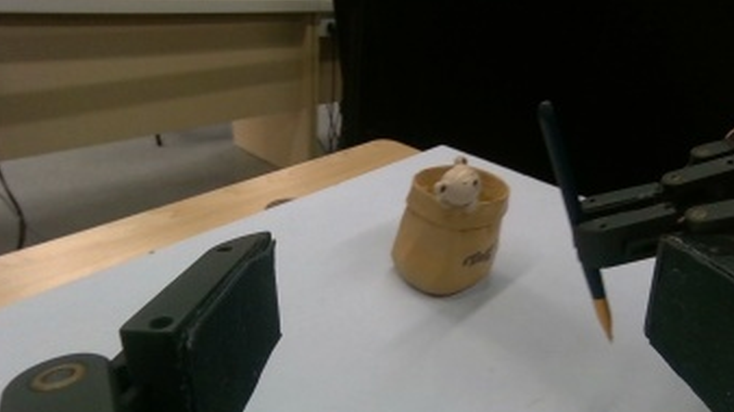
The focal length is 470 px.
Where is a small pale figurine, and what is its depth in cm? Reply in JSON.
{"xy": [457, 189], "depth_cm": 30.7}
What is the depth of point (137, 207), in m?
1.741
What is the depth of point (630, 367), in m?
0.319
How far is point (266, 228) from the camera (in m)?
0.418
